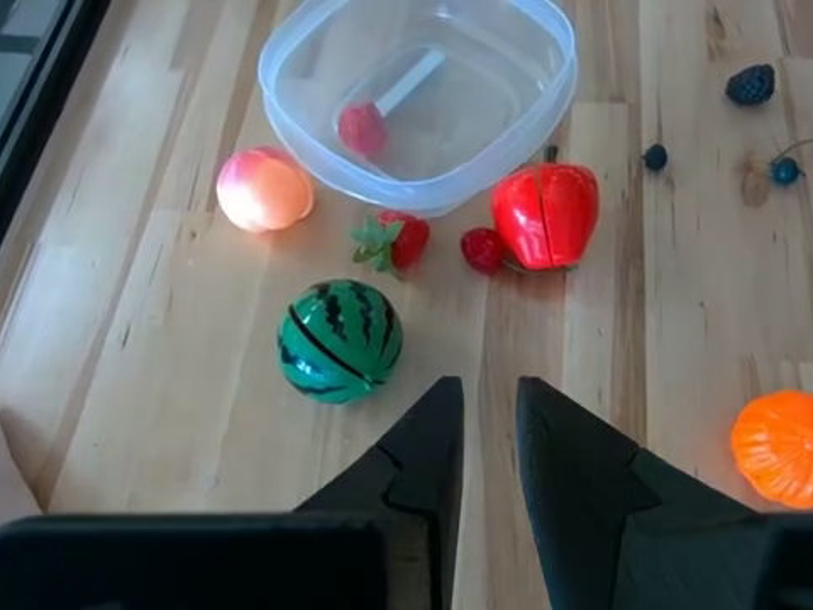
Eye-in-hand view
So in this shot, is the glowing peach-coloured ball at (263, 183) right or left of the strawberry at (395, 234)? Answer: left
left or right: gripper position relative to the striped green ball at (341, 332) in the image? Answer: right
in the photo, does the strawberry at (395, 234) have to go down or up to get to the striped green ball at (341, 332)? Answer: down
